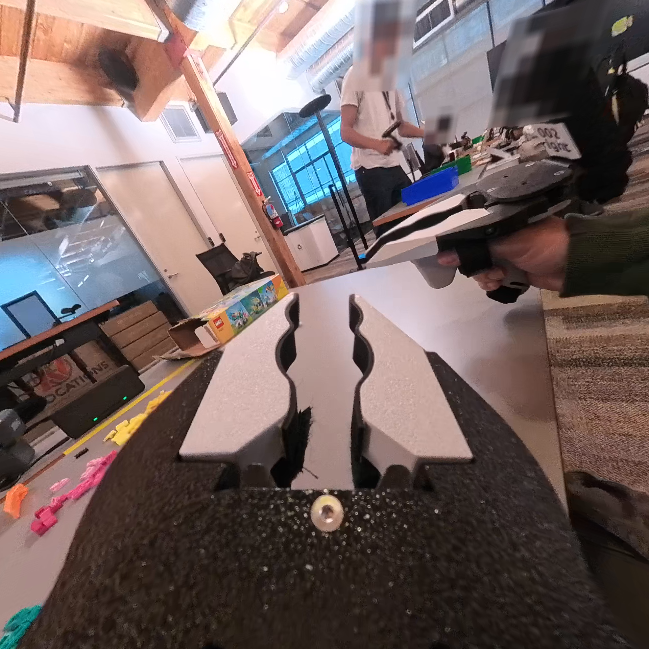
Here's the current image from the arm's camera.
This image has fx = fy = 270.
is the point at [241, 141] behind the person at pixel [375, 140] depth-wise
Answer in JSON.
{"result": true}
Measured from the camera, is the point at [464, 279] farther than the point at [21, 247]? Answer in JSON.
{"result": false}
Estimate the distance from the camera to the point at [245, 288]. Answer in meters. No need to be exact. Answer in JSON.
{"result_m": 0.8}
Along the viewing direction, how far away is the point at [78, 387]? Answer in meters. No need to be exact. Answer in JSON.
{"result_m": 3.1}
What's the range from the camera to the point at [210, 75]? Answer in meters. No need to be exact. Answer in JSON.
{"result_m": 4.3}
If you measured straight from the point at [241, 141] to the person at pixel [375, 140] with a ruler, what would you get? Answer in meters. No need to be exact. Answer in JSON.
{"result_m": 4.0}
Can you estimate how far the point at [21, 247] is from the point at [210, 75]? Answer in meters. No need to be exact. Answer in JSON.
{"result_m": 3.7}
